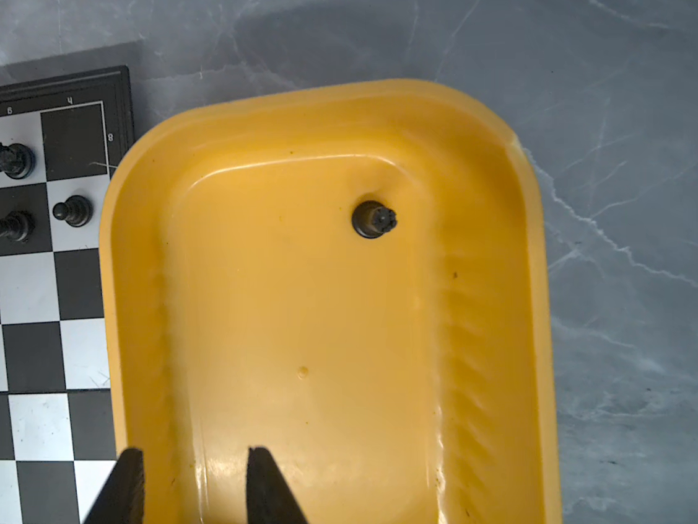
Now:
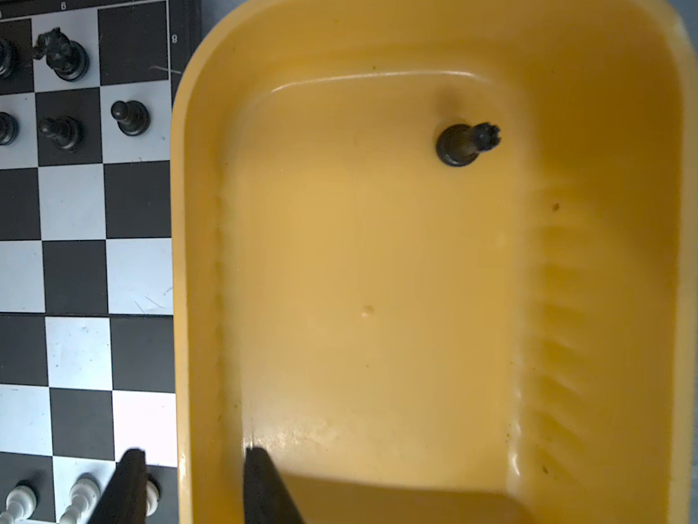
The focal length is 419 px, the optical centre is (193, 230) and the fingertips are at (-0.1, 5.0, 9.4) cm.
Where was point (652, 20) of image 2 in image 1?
[494, 136]
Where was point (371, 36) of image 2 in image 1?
[280, 135]
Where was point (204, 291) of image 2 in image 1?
[147, 364]
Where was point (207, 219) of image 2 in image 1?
[145, 300]
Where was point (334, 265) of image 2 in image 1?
[270, 330]
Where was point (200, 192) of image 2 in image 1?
[134, 277]
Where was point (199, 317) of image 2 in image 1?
[140, 389]
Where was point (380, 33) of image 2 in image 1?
[287, 133]
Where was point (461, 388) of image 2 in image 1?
[391, 439]
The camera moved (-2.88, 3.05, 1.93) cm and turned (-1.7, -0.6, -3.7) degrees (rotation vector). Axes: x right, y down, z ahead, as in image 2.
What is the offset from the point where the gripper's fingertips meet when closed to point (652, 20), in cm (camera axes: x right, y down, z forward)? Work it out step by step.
Match in image 1: (494, 136)
Lens distortion: small
With the camera's turn undone = (494, 136) rotated by (1.7, 0.6, 3.7) degrees = (509, 142)
Parallax in x = 509 - 652 = -143 px
Pixels from centre = 509 - 193 = 316 px
Depth = (focal length × move right - pixels from centre × move ahead) / parallax = (419 × (-2.88) - 316 × 1.93) / (-143) = (-1206.72 - 609.88) / (-143) = -1816.6 / (-143) = 12.7 cm
Right of the camera ≈ 14.0 cm
Down from the camera ≈ -6.0 cm
From the fingertips = (right, down, depth) - fingertips = (14.0, -6.0, 12.7) - (-0.1, 5.0, 9.4) = (14.1, -11.0, 3.3) cm
Is that point where the fingertips would close? no
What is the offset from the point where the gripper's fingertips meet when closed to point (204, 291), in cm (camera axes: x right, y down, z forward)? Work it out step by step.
Match in image 1: (147, 364)
Lens distortion: small
With the camera's turn undone = (147, 364) rotated by (1.7, 0.6, 3.7) degrees = (144, 347)
Parallax in x = 144 - 204 = -60 px
Pixels from centre = 144 - 193 = -49 px
Depth = (focal length × move right - pixels from centre × move ahead) / parallax = (419 × (-2.88) - (-49) × 1.93) / (-60) = (-1206.72 - (-94.57)) / (-60) = -1112.15 / (-60) = 18.5 cm
Right of the camera ≈ 0.5 cm
Down from the camera ≈ 2.5 cm
From the fingertips = (right, down, depth) - fingertips = (0.5, 2.5, 18.5) - (-0.1, 5.0, 9.4) = (0.6, -2.5, 9.1) cm
Is that point where the fingertips would close? no
